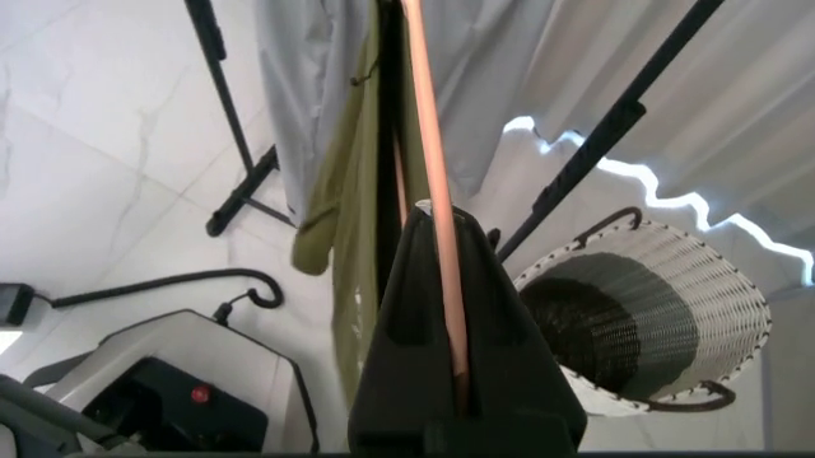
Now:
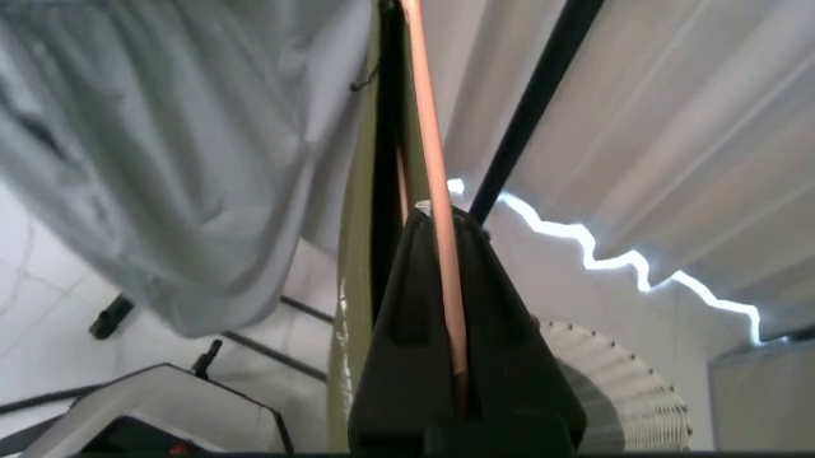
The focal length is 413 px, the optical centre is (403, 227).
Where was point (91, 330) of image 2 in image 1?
[206, 226]
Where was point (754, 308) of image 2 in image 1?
[808, 253]
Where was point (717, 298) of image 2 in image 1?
[773, 241]
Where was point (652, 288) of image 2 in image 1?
[711, 228]
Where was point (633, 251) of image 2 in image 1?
[694, 192]
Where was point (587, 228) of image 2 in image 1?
[651, 169]
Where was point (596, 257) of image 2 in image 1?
[658, 196]
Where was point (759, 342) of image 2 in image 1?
[810, 282]
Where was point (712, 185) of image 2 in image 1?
[791, 122]
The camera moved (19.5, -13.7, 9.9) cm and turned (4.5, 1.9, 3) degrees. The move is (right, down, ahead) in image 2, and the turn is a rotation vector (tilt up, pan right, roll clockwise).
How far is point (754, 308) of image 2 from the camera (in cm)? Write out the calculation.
Match in image 1: (808, 253)
Lens distortion: too large to triangulate
Depth by eye ≈ 130.6 cm
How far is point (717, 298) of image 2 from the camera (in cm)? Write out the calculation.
Match in image 1: (773, 241)
Lens distortion: small
Corrected for the turn = (773, 241) rotated by (-4.5, -1.9, -3) degrees = (751, 254)
Disparity in y = 254 - 298 = -44 px
Pixels from centre = 254 - 227 = 27 px
Depth = (focal length × move down - pixels from centre × move ahead) / disparity = (413 × (-13.7) - 27 × 9.9) / (-44) = (-5658.1 - 267.3) / (-44) = -5925.4 / (-44) = 134.7 cm
